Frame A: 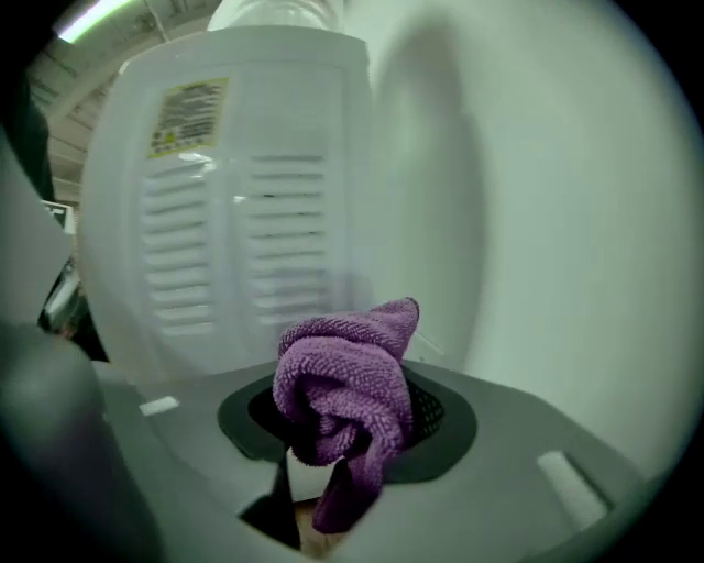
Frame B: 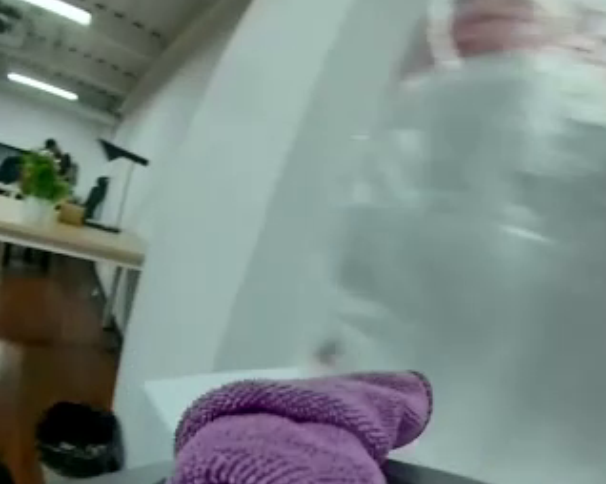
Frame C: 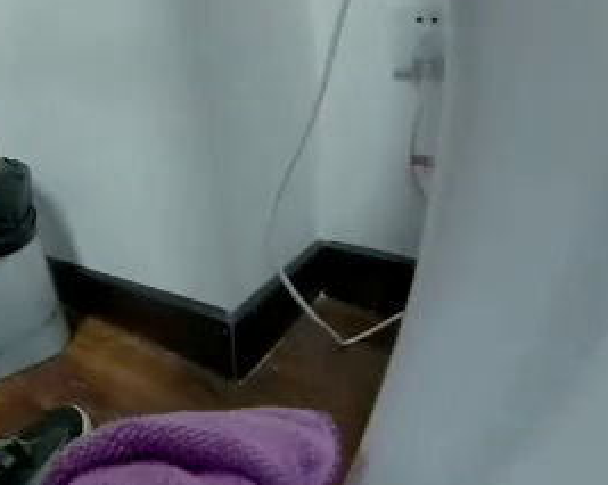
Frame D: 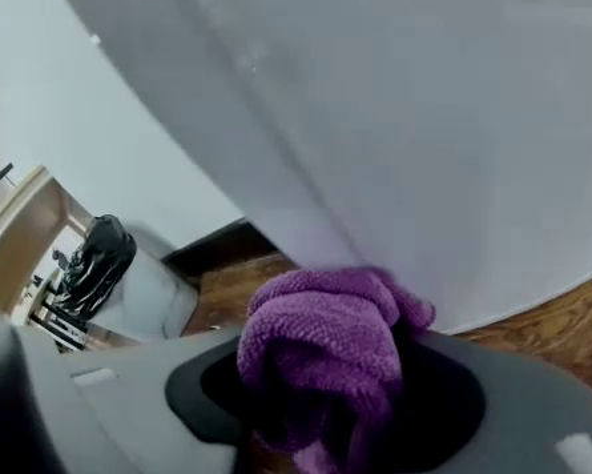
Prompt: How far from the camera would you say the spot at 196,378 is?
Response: 2.2 inches.

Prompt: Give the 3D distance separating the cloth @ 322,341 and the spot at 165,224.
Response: 22.0 inches.

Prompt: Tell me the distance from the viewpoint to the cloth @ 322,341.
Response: 2.3 inches.

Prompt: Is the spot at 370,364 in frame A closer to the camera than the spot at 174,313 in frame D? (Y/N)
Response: Y.

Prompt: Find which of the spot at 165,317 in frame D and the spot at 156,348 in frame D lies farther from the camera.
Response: The spot at 165,317 in frame D.

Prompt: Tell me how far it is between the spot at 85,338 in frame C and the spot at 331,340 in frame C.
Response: 16.4 inches.

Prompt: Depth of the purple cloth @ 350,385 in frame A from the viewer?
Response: 2.2 inches.

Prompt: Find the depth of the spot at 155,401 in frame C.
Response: 15.3 inches.

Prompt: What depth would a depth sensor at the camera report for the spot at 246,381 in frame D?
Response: 2.7 inches.

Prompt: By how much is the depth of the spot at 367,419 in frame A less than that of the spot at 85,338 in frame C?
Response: 17.3 inches.

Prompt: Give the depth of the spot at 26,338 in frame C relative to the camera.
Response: 15.9 inches.

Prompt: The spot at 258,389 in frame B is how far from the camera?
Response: 2.8 inches.

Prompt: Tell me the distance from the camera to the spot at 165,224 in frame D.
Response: 19.4 inches.

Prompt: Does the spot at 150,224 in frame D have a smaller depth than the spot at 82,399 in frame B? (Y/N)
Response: Y.

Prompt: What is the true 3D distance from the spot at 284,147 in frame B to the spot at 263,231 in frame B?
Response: 5.5 inches.

